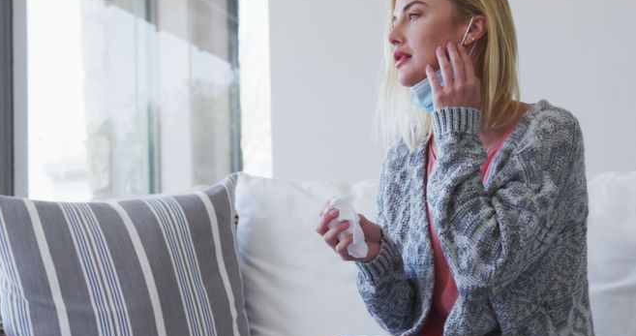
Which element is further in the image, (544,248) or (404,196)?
(404,196)

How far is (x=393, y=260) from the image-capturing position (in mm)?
1689

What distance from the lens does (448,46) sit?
66.5 inches

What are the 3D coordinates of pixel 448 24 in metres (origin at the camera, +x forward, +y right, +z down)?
(1.75, 0.22, -0.24)

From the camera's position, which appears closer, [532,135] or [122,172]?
[532,135]

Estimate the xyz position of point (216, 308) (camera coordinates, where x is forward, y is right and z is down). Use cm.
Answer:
(206, -20, 27)

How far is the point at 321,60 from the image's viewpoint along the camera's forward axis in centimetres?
276

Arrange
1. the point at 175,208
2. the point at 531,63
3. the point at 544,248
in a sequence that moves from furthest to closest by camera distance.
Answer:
the point at 531,63 → the point at 175,208 → the point at 544,248

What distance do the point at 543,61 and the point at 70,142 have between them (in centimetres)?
161

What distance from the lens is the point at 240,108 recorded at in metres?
3.23

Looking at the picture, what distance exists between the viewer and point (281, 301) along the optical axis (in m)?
2.16

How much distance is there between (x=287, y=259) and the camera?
2.19m

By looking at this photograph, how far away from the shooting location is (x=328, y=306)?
6.93 feet

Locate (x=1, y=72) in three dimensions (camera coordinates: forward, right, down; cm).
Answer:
(341, -99, -30)

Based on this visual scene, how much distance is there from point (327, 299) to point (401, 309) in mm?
434

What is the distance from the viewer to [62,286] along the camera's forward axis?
6.48ft

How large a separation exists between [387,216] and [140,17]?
180 cm

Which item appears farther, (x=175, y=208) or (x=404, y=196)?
(x=175, y=208)

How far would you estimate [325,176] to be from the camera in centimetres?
271

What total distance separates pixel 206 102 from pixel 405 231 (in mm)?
1643

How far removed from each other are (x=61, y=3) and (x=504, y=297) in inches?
92.3

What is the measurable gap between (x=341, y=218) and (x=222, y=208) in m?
0.61

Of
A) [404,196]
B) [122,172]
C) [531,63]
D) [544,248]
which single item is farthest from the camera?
[122,172]
